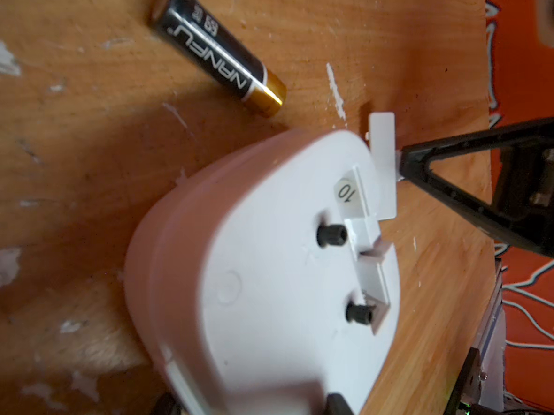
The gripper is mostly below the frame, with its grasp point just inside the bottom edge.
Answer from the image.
Is the gripper more to the left than the black-and-gold AA battery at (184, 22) is? No
Along the approach axis, how far is the black-and-gold AA battery ahead of the jaws? Don't use digits. Four centimetres
